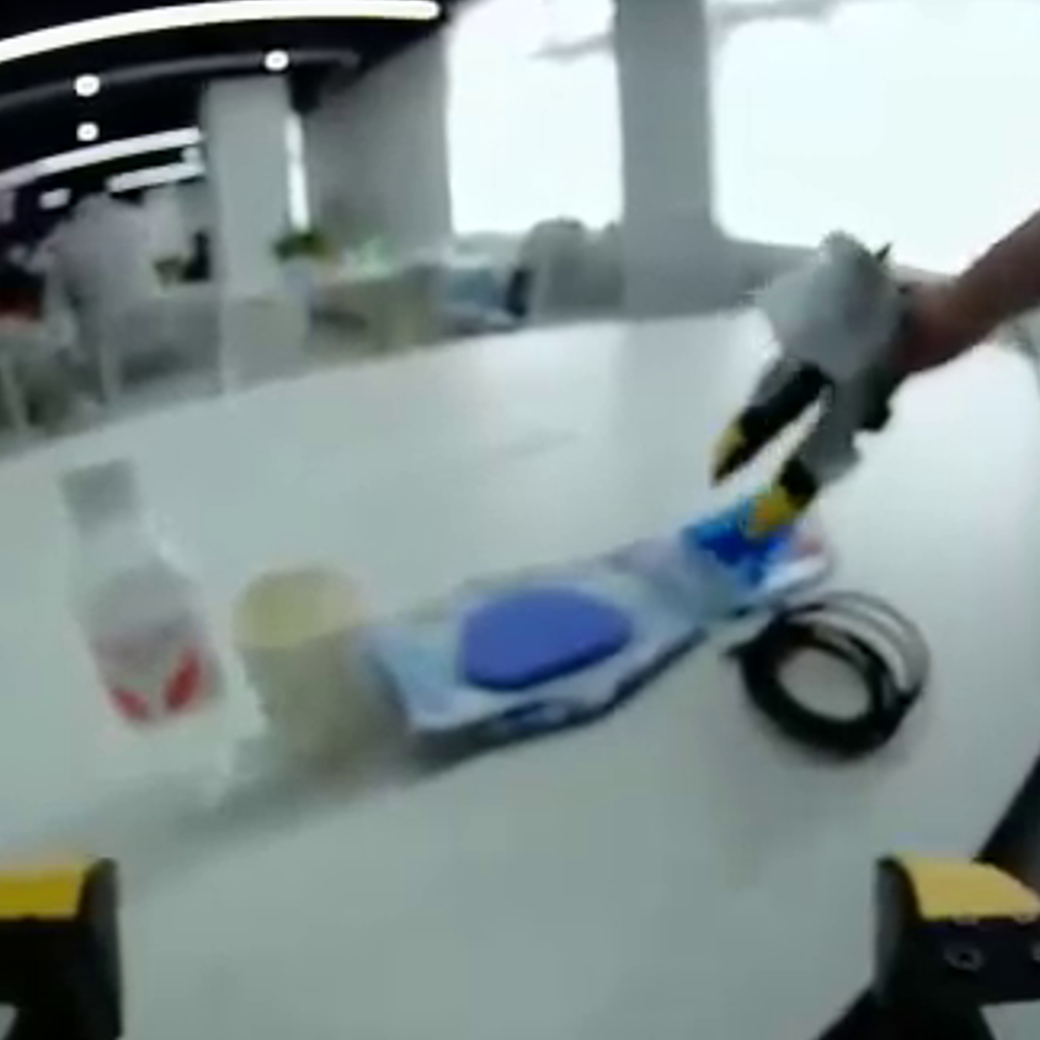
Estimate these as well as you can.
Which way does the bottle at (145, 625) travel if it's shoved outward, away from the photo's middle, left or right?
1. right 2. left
2.
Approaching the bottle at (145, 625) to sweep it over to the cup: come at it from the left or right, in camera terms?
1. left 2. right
1.
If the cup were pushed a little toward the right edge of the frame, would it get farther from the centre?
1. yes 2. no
2.
